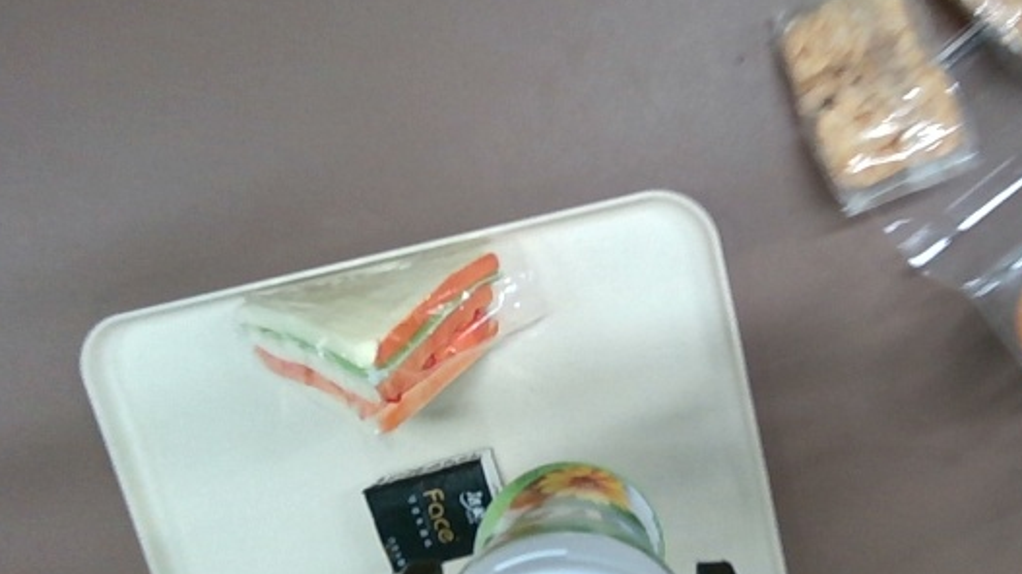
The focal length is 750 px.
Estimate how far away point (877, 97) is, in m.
0.348
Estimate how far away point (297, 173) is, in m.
0.420
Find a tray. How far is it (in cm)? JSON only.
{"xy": [241, 472], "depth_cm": 45.1}
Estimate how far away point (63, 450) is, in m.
0.459
